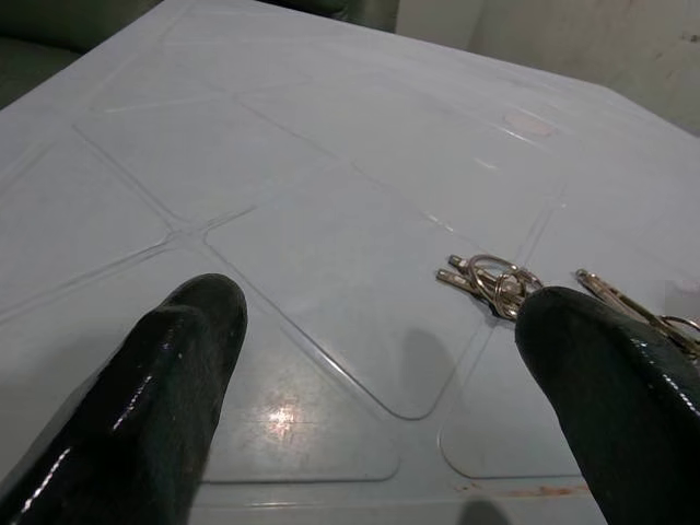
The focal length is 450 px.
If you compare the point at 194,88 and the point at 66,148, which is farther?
the point at 194,88

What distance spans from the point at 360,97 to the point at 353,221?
0.208m

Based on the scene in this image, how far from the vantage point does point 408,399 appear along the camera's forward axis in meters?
0.125

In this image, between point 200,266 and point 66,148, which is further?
point 66,148

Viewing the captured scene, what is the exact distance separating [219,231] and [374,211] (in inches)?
2.97

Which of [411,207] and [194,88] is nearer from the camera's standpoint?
[411,207]

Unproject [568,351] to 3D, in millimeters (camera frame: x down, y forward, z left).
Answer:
(17, 84, -40)

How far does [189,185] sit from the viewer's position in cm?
18.8

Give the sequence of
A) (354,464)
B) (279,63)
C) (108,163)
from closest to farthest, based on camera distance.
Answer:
(354,464), (108,163), (279,63)

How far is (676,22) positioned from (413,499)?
43.51 inches

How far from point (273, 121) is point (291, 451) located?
0.218 m

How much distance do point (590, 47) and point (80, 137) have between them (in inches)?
46.69

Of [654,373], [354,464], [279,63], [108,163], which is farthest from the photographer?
[279,63]

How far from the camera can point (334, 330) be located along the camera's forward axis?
0.458ft

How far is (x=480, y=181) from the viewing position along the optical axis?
28.1 centimetres

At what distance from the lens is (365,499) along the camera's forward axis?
99 mm

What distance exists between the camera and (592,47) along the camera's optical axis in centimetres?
105.2

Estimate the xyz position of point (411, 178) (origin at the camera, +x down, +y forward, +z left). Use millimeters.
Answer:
(-47, 255, -31)

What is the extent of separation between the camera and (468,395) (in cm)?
13.2

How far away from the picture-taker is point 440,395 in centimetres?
12.9

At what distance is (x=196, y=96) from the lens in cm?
27.6

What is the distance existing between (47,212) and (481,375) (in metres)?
0.155

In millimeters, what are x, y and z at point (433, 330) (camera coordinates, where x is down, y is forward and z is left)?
(24, 152, -26)
